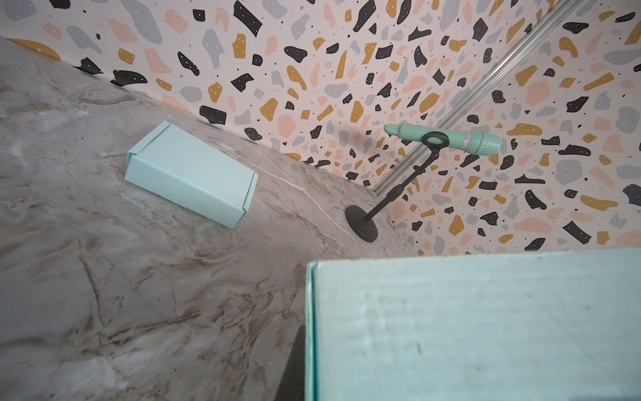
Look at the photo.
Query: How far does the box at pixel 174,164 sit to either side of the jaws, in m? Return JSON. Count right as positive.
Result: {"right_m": -0.187}
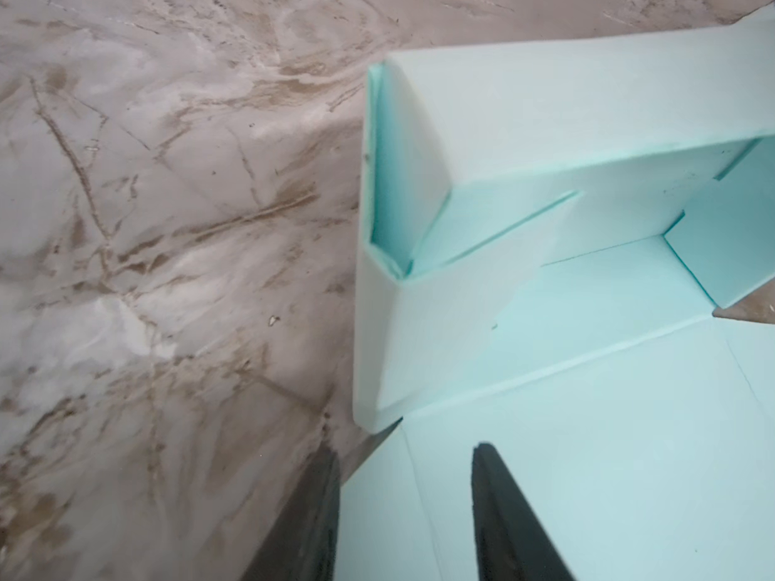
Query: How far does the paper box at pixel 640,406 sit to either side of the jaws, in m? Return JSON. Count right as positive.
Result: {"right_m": 0.092}
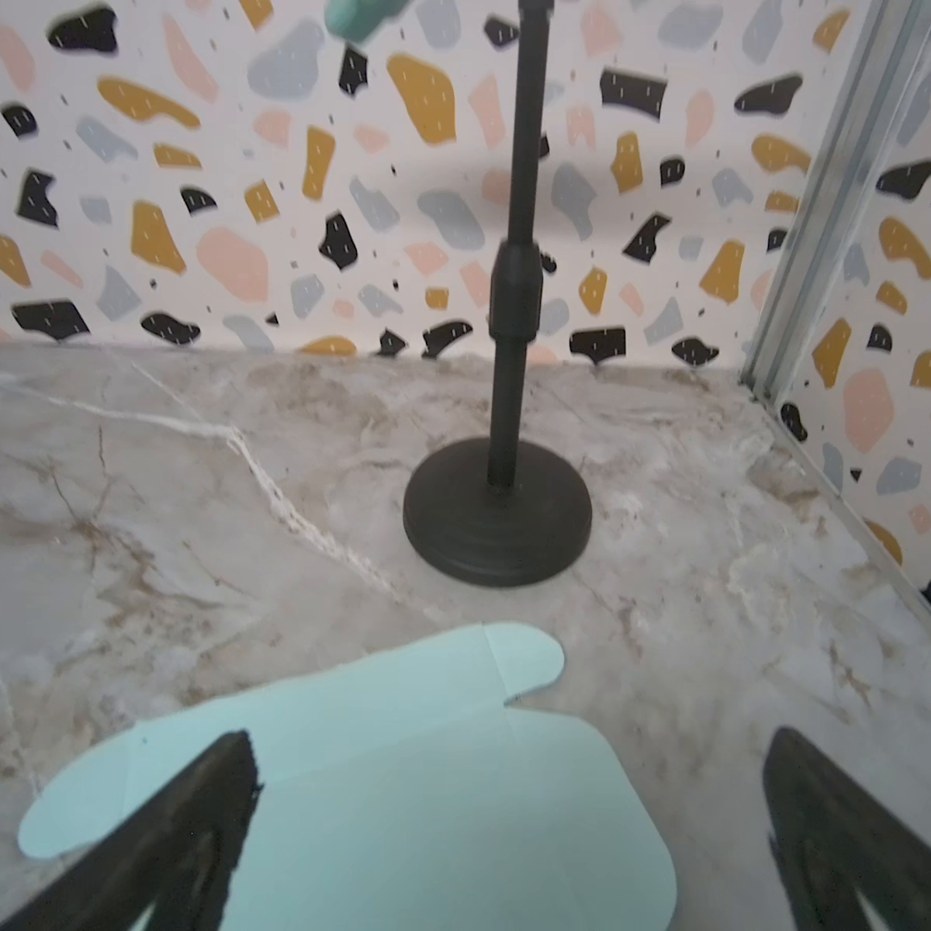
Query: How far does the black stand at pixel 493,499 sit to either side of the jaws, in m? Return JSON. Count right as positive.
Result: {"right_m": -0.006}
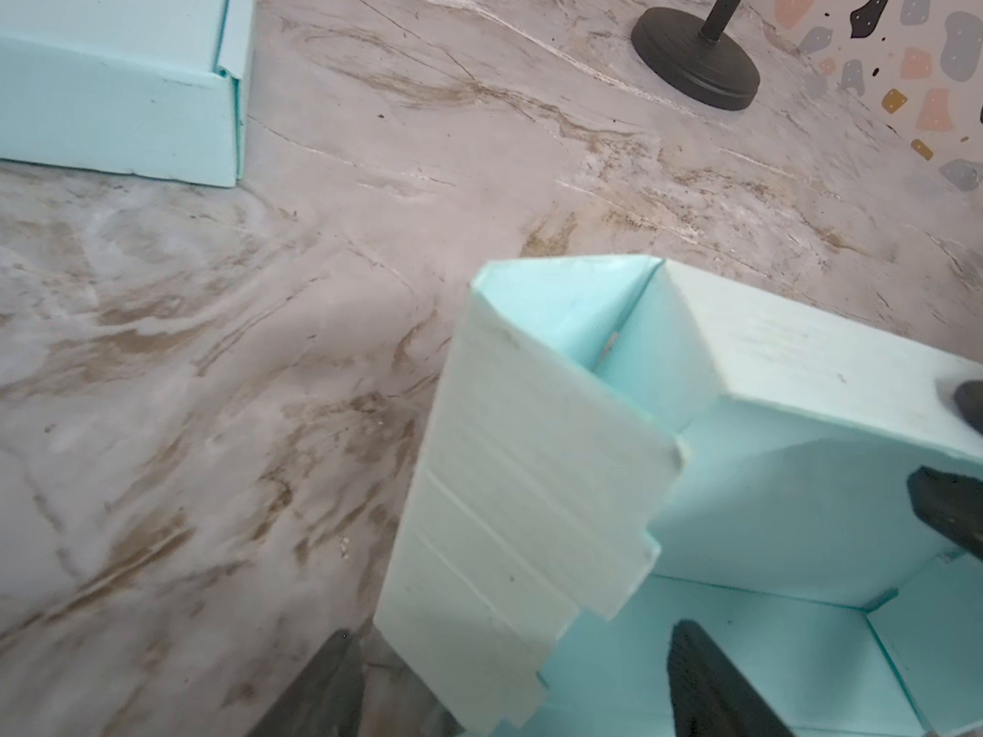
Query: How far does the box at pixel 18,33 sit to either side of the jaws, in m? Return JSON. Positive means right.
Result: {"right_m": -0.144}
